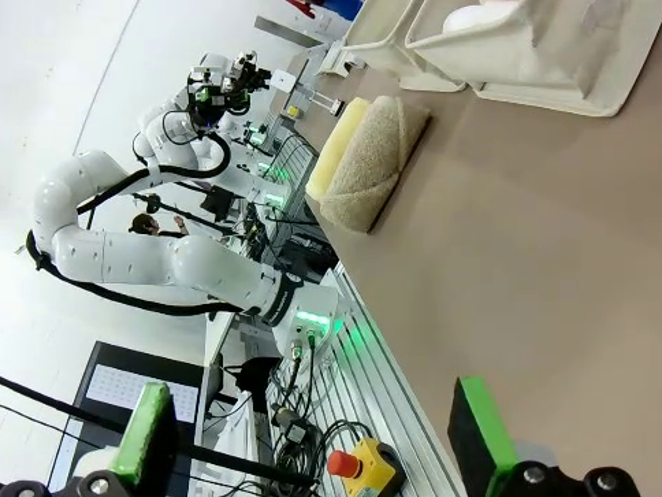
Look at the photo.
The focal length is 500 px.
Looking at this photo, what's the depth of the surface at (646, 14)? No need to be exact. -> 0.35 meters.
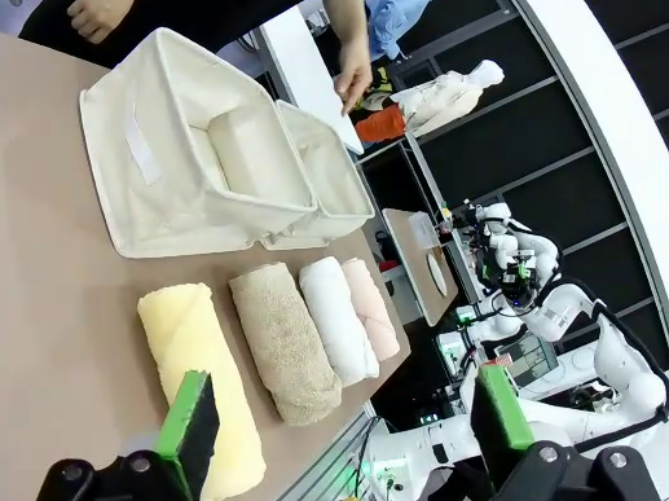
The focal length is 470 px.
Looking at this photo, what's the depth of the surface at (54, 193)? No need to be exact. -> 0.41 meters.
